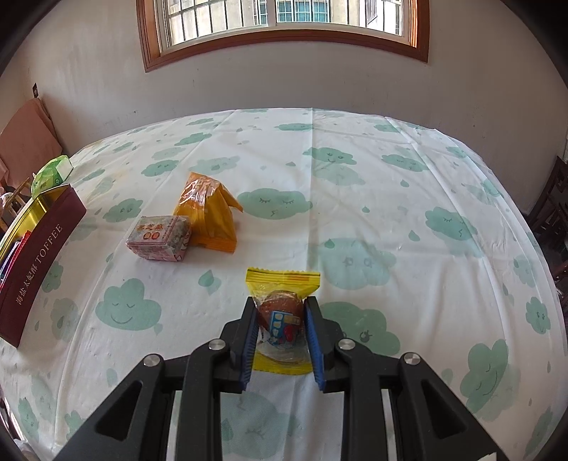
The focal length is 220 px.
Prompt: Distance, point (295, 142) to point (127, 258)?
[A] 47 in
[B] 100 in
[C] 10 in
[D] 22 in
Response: C

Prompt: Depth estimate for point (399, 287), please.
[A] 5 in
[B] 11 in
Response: A

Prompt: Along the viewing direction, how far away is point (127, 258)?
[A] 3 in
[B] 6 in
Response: B

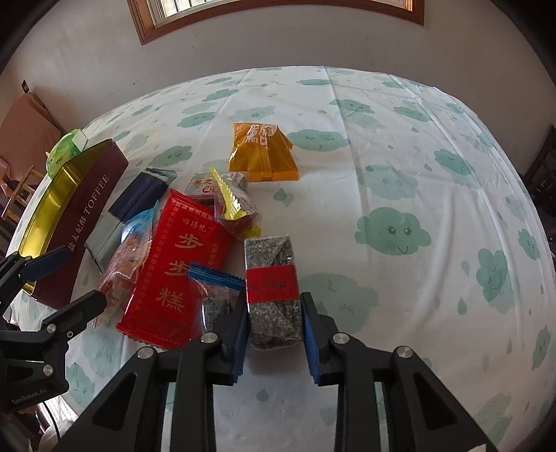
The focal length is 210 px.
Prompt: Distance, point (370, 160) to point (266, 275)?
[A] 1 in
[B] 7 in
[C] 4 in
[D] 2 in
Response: B

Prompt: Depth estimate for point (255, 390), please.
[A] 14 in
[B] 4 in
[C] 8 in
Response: B

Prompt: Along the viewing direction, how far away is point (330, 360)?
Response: 3 in

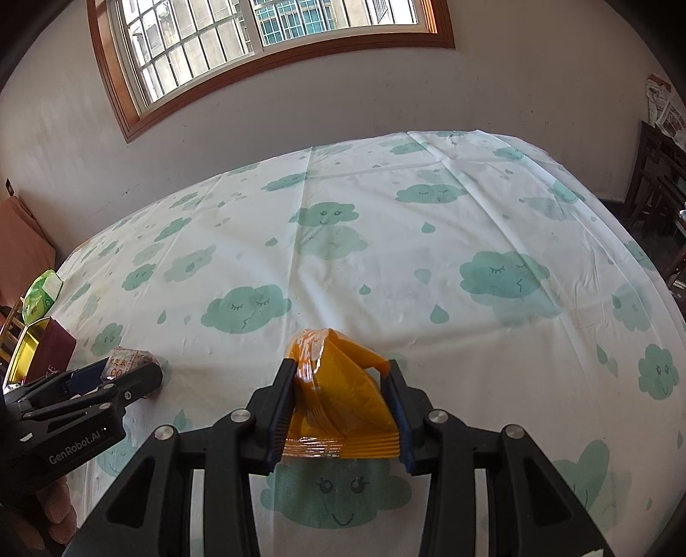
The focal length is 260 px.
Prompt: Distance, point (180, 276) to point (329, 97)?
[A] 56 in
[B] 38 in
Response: B

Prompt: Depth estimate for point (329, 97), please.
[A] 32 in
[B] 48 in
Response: A

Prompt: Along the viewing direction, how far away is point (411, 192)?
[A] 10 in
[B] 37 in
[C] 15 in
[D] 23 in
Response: A

